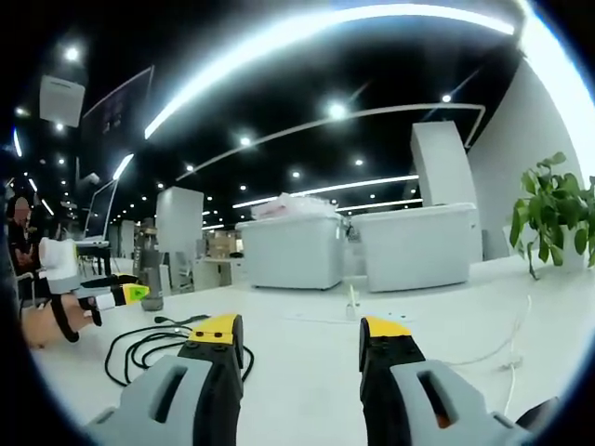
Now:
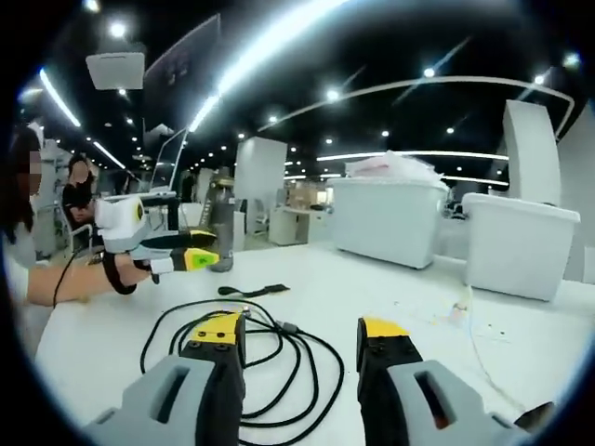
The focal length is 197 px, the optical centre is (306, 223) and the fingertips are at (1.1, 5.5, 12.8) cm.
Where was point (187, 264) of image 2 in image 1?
[125, 297]
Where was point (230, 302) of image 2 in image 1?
[166, 328]
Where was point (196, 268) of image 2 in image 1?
[133, 300]
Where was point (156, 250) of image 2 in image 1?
[97, 288]
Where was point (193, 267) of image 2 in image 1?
[131, 300]
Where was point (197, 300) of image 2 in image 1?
[138, 329]
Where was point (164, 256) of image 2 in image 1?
[105, 292]
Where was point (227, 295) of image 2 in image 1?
[162, 323]
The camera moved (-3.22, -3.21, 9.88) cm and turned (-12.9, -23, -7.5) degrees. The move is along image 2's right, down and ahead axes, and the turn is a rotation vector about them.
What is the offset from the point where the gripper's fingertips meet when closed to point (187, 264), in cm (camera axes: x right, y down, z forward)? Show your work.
Same point in image 1: (125, 297)
Lens distortion: too large to triangulate
Estimated depth ≈ 22.5 cm
Right of the camera ≈ -16.0 cm
Down from the camera ≈ 5.5 cm
Offset = (right, down, depth) − fingertips = (-16.0, 5.5, 22.5) − (1.1, 5.5, 12.8) = (-17.1, 0.0, 9.7) cm
Is that point where the fingertips would close? no
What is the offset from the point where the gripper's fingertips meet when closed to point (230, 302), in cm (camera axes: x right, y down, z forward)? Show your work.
Same point in image 1: (166, 328)
Lens distortion: too large to triangulate
Estimated depth ≈ 29.9 cm
Right of the camera ≈ -13.0 cm
Down from the camera ≈ 13.5 cm
Offset = (right, down, depth) − fingertips = (-13.0, 13.5, 29.9) − (1.1, 5.5, 12.8) = (-14.1, 8.0, 17.1) cm
Is that point where the fingertips would close? no
